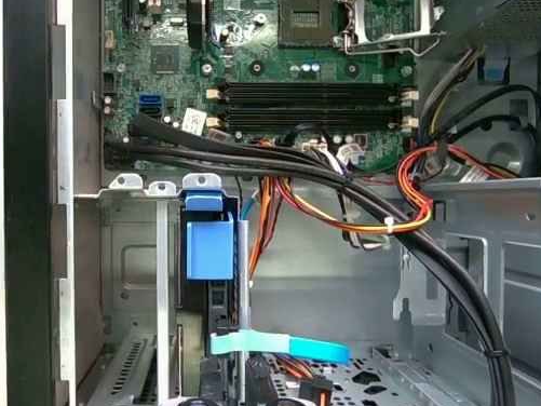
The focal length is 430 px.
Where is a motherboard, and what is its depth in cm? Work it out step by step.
Location: (221, 41)
Endpoints: (104, 50), (413, 58)
Apparent size = sqrt((413 - 104)^2 + (58 - 50)^2) = 309 px
Actual size: about 24.2 cm
Distance from the camera = focal length * actual size / apparent size = 430 * 24.2 / 309 = 33.7 cm
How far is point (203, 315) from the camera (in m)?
0.198
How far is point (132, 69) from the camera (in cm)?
33.0
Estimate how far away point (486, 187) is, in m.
0.243
